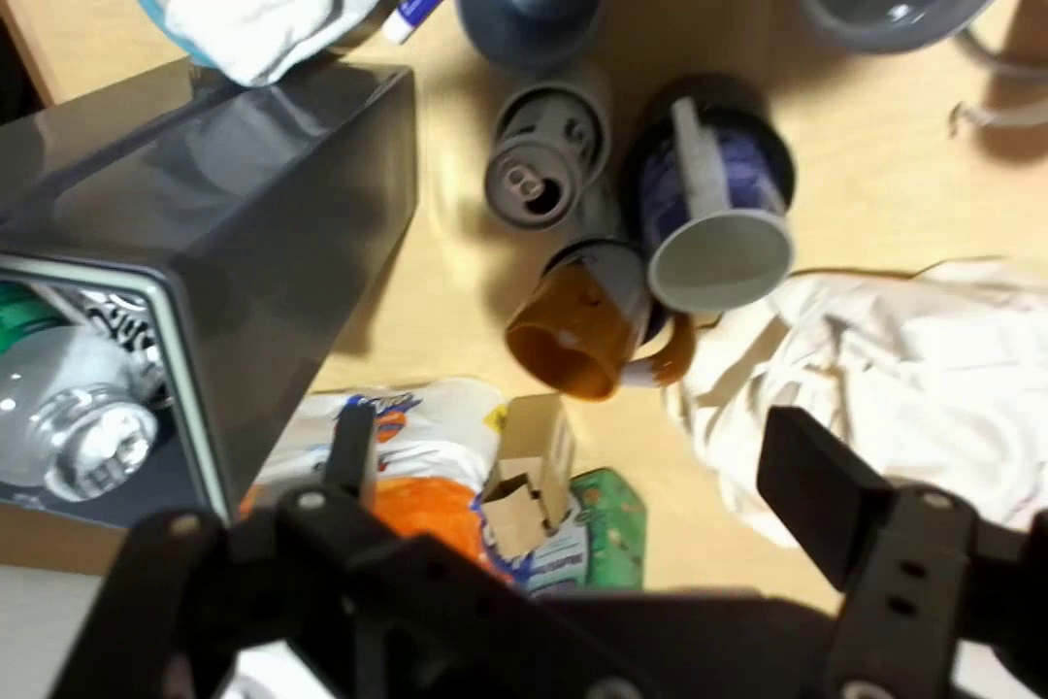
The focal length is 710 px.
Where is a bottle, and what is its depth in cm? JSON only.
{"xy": [19, 377], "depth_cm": 30.9}
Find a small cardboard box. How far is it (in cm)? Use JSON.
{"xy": [528, 486], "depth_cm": 59.2}
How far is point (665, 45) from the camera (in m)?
0.475
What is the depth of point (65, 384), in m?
0.318
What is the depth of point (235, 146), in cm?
37.3
